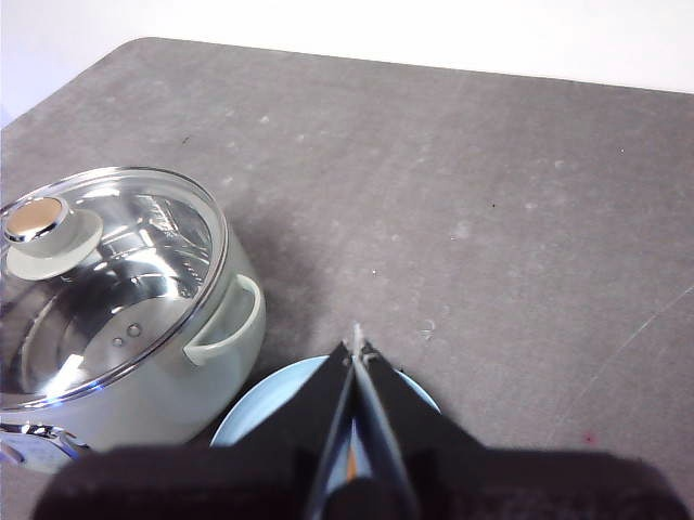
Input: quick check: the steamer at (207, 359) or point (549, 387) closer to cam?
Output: The steamer at (207, 359).
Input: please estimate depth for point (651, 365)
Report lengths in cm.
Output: Approximately 41.9 centimetres.
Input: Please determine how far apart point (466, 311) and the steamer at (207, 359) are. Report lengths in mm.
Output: It comes to 249 millimetres.
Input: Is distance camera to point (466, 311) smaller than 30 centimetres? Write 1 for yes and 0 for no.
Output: 0
